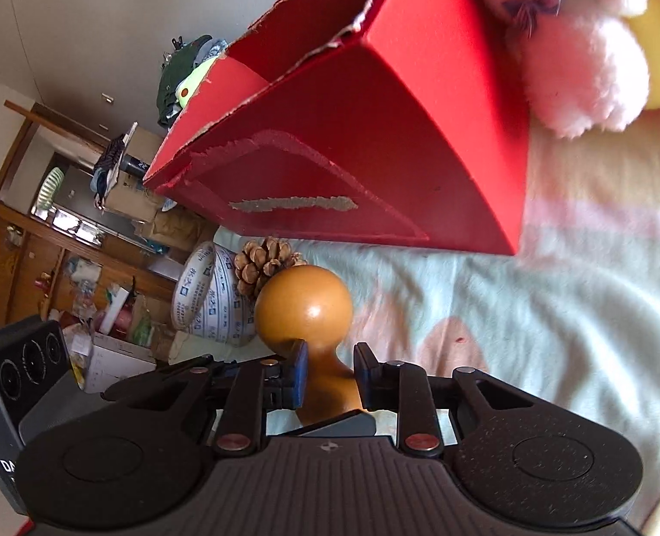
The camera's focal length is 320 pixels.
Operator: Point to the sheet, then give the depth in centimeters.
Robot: 524,334, 11.5 cm
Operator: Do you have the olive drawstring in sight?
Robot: no
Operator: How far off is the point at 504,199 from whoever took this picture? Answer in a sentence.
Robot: That's 11.2 cm.
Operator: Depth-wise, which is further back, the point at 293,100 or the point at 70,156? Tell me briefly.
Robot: Looks like the point at 70,156.
